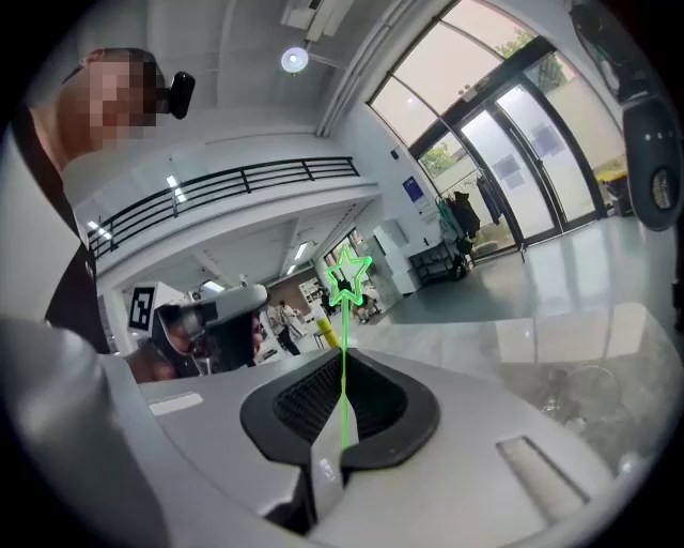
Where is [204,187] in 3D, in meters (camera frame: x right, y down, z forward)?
(-2.392, -1.413, 2.063)

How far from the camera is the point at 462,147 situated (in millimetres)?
1950

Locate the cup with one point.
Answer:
[585, 396]

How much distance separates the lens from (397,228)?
10.958ft

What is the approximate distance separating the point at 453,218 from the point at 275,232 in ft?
11.150

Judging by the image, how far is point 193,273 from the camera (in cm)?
281.2

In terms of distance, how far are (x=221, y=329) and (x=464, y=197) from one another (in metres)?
3.080

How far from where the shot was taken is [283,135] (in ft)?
9.947

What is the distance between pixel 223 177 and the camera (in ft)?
7.292

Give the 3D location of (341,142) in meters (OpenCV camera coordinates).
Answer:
(-0.092, -3.293, 3.539)

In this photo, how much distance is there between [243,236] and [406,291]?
136.19 inches

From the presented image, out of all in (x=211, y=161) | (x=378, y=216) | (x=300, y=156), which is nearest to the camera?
(x=211, y=161)

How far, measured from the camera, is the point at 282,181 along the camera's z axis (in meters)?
2.679

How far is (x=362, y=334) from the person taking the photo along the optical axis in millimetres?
802

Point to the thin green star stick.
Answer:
[344,376]

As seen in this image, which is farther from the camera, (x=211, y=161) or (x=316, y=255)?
(x=316, y=255)

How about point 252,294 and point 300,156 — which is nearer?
point 252,294

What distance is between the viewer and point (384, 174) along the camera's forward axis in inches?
122.44

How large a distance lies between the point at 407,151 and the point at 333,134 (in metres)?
2.220
